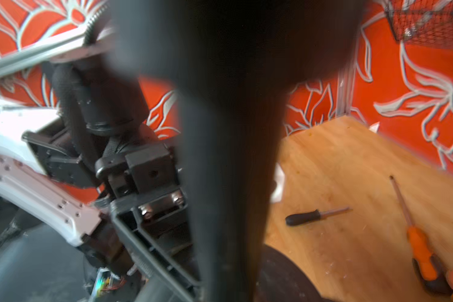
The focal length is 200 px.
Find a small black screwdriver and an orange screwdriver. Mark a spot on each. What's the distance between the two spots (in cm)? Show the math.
Small black screwdriver: pixel (296, 219), depth: about 46.1 cm
Orange screwdriver: pixel (427, 264), depth: about 32.0 cm
Offset in the image plane: about 16.7 cm
Depth offset = 46.1 - 32.0 = 14.1 cm
Distance = sqrt(offset in the image plane^2 + depth offset^2) = sqrt(16.7^2 + 14.1^2) = 21.9 cm
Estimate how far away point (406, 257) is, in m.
0.364
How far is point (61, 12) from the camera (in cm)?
45.3
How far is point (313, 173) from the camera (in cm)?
56.9
